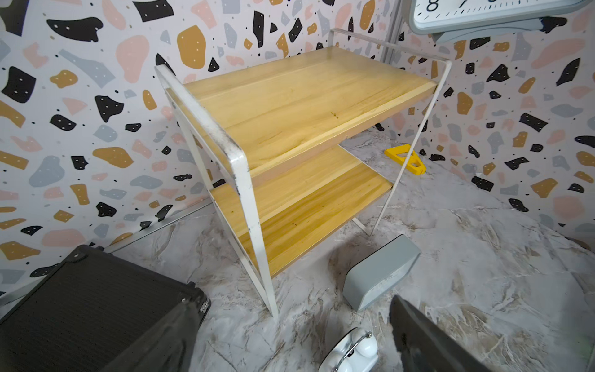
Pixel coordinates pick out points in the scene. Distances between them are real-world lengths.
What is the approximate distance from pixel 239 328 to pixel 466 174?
0.78 meters

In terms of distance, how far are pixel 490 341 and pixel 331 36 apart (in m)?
0.68

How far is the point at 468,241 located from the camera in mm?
496

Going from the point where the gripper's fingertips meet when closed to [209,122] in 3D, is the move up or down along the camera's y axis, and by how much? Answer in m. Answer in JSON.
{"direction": "up", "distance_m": 0.101}

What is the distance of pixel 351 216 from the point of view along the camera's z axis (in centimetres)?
34.7

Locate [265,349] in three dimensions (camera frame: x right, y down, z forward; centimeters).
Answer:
(-5.0, 25.5, 36.4)

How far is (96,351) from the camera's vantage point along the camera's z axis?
0.31 m

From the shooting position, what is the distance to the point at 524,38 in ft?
1.55

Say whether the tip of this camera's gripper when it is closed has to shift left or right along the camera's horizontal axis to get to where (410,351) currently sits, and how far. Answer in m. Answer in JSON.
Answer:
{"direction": "right", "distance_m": 0.045}

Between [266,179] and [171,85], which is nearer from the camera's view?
[266,179]

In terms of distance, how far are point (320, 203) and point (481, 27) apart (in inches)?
10.51

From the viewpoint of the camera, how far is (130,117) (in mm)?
396

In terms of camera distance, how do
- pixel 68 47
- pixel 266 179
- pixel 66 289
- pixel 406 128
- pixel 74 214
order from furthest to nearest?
pixel 406 128 > pixel 74 214 > pixel 66 289 > pixel 68 47 > pixel 266 179

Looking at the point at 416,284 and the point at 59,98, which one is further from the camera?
the point at 416,284

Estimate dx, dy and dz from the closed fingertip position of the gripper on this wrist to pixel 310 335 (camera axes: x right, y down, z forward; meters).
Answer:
(0.030, 0.191, 0.282)

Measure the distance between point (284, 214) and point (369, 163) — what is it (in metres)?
0.44

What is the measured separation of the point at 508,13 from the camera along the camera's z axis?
0.611ft

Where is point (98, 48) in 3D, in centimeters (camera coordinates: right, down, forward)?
(-29.8, -20.7, 31.6)

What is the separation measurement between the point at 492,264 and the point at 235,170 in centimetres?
59.9

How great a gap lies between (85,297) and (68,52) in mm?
368

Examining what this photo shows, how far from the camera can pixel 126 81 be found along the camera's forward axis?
35.9cm

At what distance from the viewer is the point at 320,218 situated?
34.4 cm

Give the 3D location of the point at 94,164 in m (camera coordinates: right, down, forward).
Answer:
(-0.388, -0.054, 0.405)

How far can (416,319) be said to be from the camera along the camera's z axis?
7.6cm

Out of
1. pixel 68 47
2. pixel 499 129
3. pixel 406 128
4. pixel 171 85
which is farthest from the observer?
pixel 406 128

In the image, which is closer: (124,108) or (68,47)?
(68,47)

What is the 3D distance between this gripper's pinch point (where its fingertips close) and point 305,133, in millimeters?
143
